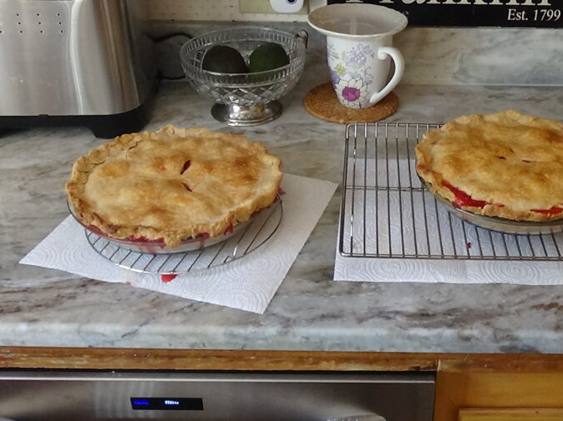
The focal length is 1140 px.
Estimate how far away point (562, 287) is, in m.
1.198
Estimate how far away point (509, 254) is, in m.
1.232
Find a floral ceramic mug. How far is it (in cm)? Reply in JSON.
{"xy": [361, 50], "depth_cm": 144.9}
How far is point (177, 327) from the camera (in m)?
1.144
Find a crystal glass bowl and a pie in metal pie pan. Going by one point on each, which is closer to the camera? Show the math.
Crystal glass bowl: at (249, 85), depth: about 143.4 cm
Pie in metal pie pan: at (173, 188), depth: about 124.2 cm
Compare the depths: 124.2 < 143.4
Answer: pie in metal pie pan
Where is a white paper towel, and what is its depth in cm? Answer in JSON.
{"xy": [512, 271], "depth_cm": 121.6}
